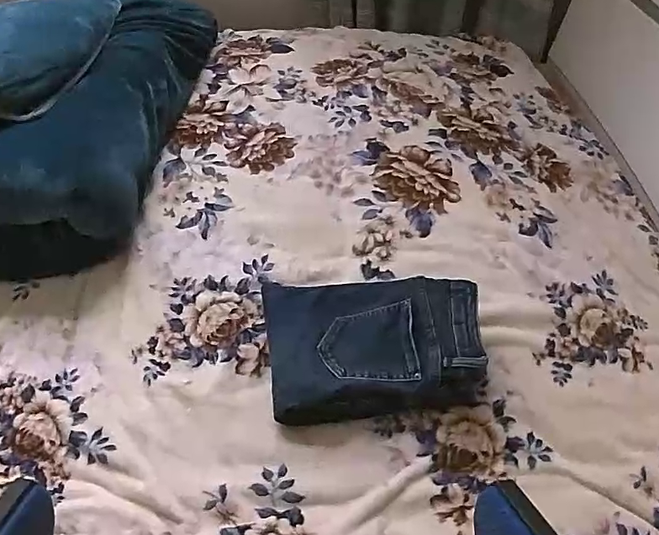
<question>Please report the distance between the lens and the spot at (569, 37).</question>
<answer>about 1292 mm</answer>
<question>What depth would a depth sensor at the camera report for the spot at (72, 163)?</question>
<answer>about 712 mm</answer>
<question>Let me know whether the spot at (9, 203) is farther from the camera than 850 mm.</question>
<answer>no</answer>
